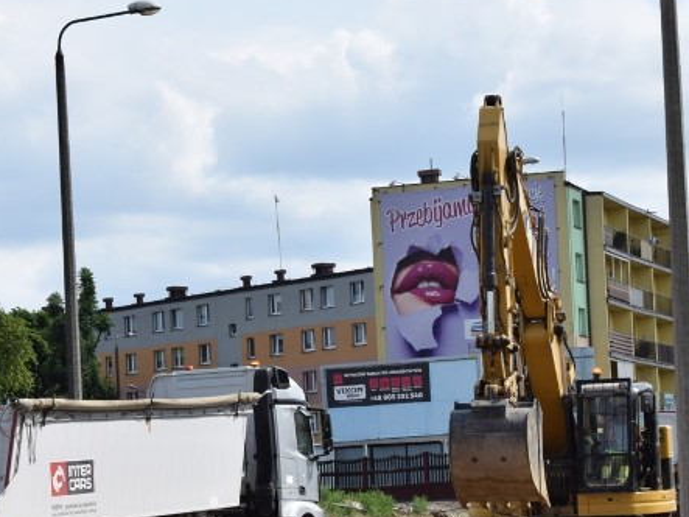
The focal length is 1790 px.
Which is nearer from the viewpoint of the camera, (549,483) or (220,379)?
(549,483)

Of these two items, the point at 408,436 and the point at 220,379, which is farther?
the point at 408,436

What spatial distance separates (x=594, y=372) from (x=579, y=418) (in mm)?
1486

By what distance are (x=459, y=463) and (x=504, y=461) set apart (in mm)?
508

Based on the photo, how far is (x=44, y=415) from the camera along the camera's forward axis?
20.6 meters

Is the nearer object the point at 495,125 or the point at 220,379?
the point at 495,125

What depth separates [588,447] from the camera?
23.1 m

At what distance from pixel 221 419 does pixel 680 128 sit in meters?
9.92

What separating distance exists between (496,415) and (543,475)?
178 centimetres

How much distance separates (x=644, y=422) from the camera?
23568 mm

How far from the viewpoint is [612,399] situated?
23.1m

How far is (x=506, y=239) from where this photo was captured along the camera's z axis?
67.8 ft

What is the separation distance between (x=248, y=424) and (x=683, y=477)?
36.0 feet

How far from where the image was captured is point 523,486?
20081 mm

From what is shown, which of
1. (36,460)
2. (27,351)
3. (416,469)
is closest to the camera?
(36,460)

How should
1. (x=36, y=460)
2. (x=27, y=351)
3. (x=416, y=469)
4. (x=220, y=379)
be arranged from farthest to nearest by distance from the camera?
(x=416, y=469), (x=27, y=351), (x=220, y=379), (x=36, y=460)

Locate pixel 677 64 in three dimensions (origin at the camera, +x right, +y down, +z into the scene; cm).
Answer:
(328, -191, 1759)

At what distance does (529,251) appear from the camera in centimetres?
2160

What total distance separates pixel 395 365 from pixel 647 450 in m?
50.6

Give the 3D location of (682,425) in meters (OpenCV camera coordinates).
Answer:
(3.27, 1.62, 17.16)

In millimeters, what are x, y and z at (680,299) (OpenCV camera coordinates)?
(3260, 398, 17232)

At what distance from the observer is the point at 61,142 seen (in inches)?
1032

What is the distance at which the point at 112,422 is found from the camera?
2216cm
